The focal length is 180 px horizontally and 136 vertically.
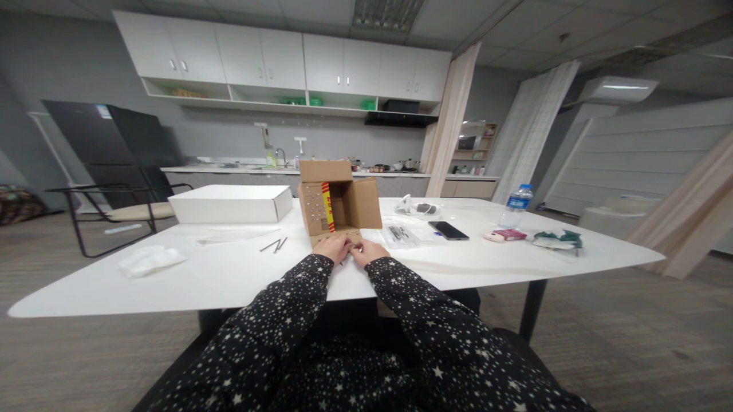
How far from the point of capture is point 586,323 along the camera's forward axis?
1.089 metres

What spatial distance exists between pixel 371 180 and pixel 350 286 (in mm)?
352

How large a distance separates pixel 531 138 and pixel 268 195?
3387 mm

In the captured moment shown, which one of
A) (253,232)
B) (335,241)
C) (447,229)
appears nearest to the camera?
(335,241)

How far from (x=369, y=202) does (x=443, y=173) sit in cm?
209.1

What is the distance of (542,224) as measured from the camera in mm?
729

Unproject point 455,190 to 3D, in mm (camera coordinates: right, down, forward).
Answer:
(1557, -430, 3139)

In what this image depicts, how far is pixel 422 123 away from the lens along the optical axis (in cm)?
246.7

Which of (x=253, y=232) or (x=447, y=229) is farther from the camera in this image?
(x=447, y=229)

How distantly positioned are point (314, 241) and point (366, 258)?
0.174m

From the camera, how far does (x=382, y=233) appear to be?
0.629 m

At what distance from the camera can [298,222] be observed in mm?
721

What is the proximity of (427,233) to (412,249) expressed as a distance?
5.69 inches

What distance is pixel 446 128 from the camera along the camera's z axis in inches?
83.75

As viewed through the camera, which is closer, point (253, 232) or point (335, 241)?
point (335, 241)

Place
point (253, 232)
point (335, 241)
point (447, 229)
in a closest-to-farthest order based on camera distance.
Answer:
point (335, 241) → point (253, 232) → point (447, 229)

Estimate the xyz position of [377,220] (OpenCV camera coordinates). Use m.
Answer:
(0.033, 0.045, 0.522)

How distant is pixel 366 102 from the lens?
213.8 cm

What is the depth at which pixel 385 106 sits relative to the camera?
2179 millimetres

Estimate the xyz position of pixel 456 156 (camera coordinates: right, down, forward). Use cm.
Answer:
(148.8, -114.2, 295.1)

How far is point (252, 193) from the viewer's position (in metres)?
0.684

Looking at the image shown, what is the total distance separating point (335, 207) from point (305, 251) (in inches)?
9.98
